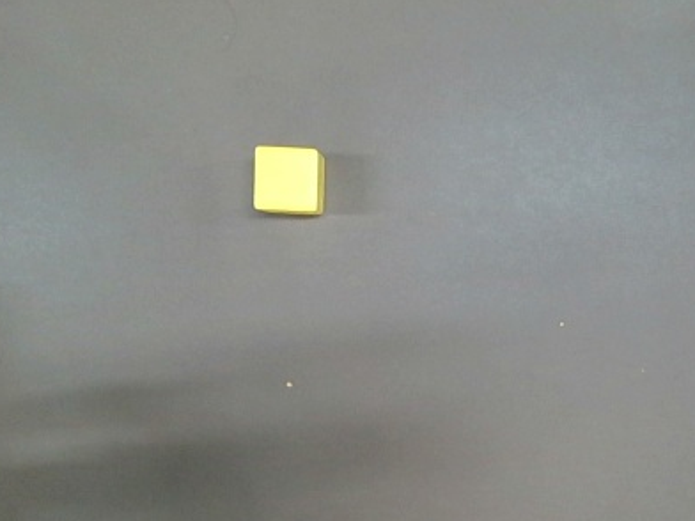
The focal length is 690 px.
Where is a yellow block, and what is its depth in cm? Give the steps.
Pixel: (286, 171)
Endpoints: (256, 179), (323, 179)
Size in pixels = 323 − 256 = 67 px
Real size ≈ 5.3 cm
Depth = focal length × real size / size in pixels = 690 × 5.3 / 67 = 54.6 cm
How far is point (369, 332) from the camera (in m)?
0.604
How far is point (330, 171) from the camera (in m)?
0.588
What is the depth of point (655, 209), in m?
0.584
